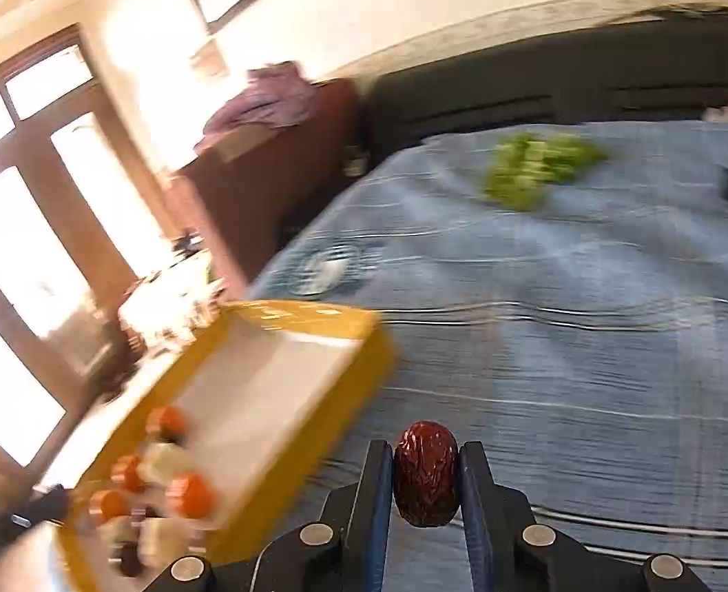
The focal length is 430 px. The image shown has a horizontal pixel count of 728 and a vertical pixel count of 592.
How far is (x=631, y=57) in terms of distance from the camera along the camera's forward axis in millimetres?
1022

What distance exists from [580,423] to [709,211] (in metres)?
0.262

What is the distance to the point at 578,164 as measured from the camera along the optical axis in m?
0.453

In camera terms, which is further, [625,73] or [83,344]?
[83,344]

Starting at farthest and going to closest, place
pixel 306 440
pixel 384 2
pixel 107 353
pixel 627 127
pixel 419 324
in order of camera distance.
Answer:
1. pixel 107 353
2. pixel 384 2
3. pixel 627 127
4. pixel 419 324
5. pixel 306 440

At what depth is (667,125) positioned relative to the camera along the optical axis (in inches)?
17.97

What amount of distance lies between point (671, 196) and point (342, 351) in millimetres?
364

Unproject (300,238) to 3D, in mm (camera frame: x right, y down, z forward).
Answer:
(-95, -85, 623)

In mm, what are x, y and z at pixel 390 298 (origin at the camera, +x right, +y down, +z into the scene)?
(25, 3, 405)

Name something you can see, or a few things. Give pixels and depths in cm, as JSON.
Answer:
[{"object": "wrinkled red date", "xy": [425, 483], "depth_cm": 10.4}, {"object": "tray", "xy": [358, 351], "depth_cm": 29.9}, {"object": "blue checked cloth", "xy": [668, 378], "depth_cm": 20.4}]

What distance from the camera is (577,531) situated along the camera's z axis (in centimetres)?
16.5

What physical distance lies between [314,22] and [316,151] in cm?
77.3

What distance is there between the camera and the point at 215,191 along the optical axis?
137.2 centimetres

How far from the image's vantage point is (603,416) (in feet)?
0.690

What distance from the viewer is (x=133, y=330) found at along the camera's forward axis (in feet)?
8.395

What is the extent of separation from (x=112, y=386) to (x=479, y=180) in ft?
9.805

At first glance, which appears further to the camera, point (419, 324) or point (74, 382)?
point (74, 382)

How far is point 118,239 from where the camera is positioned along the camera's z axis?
290.6cm
